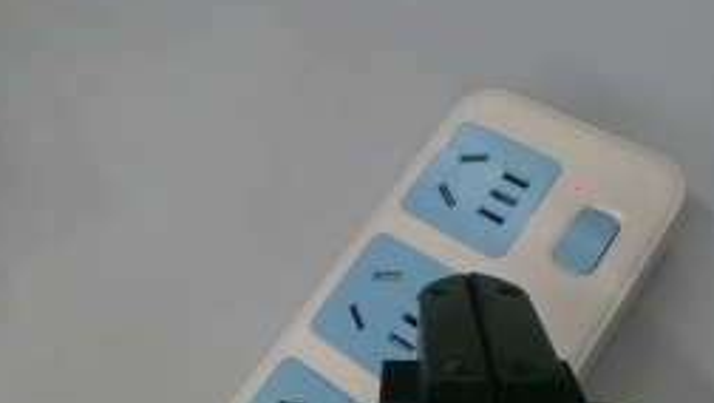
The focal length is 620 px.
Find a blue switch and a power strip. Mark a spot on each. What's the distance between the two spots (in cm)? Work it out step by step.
Blue switch: pixel (582, 239), depth ~ 15.8 cm
Power strip: pixel (372, 299), depth ~ 16.4 cm
Gap across the image ~ 5.6 cm
Depth gap = 16.4 - 15.8 = 0.6 cm
Total distance = sqrt(gap across the image**2 + depth gap**2) = sqrt(5.6**2 + 0.6**2) = 5.6 cm
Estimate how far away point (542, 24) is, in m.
0.23
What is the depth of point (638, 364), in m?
0.17
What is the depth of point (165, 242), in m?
0.23
